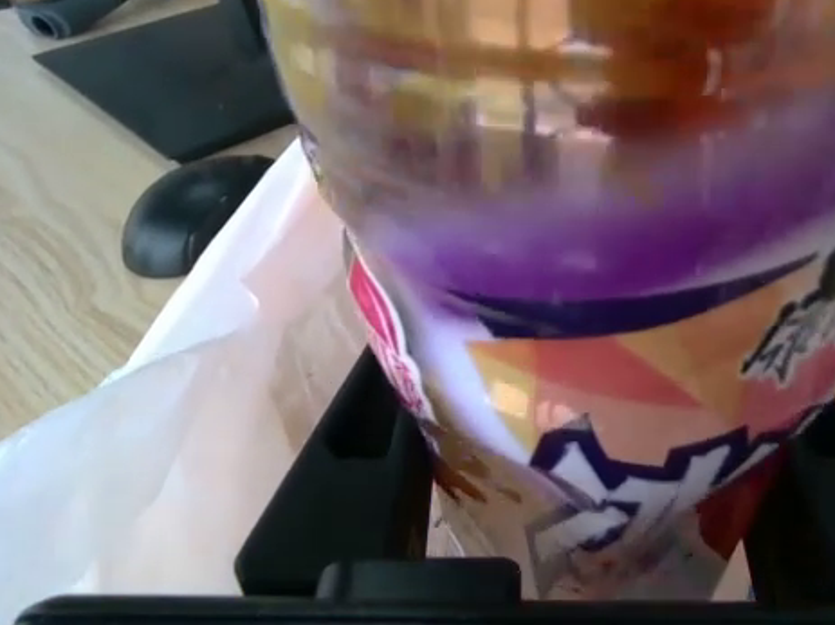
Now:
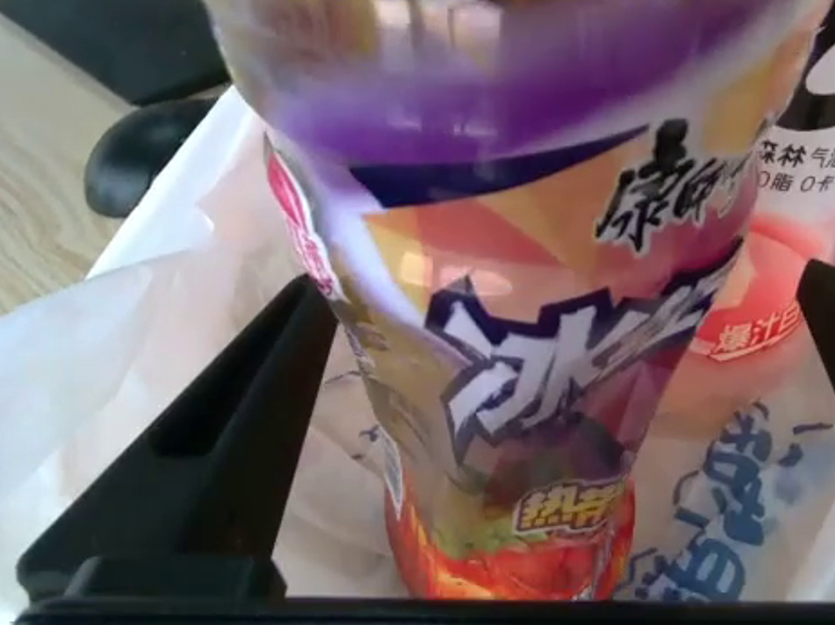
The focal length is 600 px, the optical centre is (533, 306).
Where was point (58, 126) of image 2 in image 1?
[97, 183]
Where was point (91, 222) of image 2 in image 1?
[127, 282]
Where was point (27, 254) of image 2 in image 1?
[65, 317]
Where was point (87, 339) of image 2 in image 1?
[131, 428]
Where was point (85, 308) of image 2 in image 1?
[130, 395]
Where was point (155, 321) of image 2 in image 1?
[199, 402]
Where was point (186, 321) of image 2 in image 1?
[229, 399]
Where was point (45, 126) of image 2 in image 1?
[85, 183]
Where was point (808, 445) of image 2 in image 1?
out of view
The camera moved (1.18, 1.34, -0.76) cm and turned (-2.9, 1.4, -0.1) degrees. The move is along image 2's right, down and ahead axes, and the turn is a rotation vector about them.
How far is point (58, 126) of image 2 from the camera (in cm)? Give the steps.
In image 1: (97, 183)
Lens distortion: small
With the camera's turn undone = (97, 183) rotated by (2.9, -1.4, 0.1) degrees = (69, 148)
Shift in y = 148 − 126 = 22 px
Pixels from centre = 148 − 306 = -158 px
Depth = (focal length × move down − pixels from centre × move ahead) ÷ shift = (600 × 1.34 − (-158) × (-0.76)) ÷ 22 = (804 − 120.08) ÷ 22 = 683.92 ÷ 22 = 31.1 cm
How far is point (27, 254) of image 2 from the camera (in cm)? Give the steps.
In image 1: (65, 317)
Lens distortion: small
With the camera's turn undone = (65, 317) rotated by (2.9, -1.4, 0.1) degrees = (41, 286)
Shift in y = 286 − 254 = 32 px
Pixels from centre = 286 − 306 = -20 px
Depth = (focal length × move down − pixels from centre × move ahead) ÷ shift = (600 × 1.34 − (-20) × (-0.76)) ÷ 32 = (804 − 15.2) ÷ 32 = 788.8 ÷ 32 = 24.6 cm
